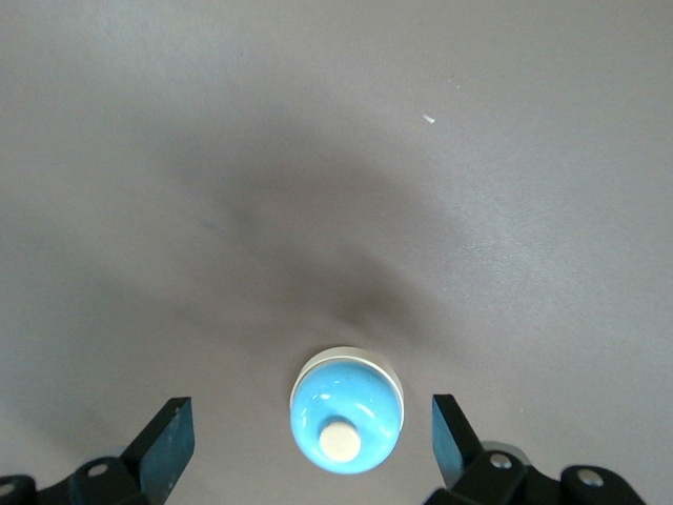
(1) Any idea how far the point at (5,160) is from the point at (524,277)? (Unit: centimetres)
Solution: I get 30.0 centimetres.
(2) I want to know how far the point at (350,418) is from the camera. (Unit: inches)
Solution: I'd say 7.5 inches.
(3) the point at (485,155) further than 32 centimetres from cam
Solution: no
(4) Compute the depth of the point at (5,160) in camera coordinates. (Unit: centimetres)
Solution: I'd estimate 23.6 centimetres.
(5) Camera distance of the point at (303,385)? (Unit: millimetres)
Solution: Looks like 204 millimetres.
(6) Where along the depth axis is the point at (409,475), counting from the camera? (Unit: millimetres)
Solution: Roughly 235 millimetres from the viewpoint.
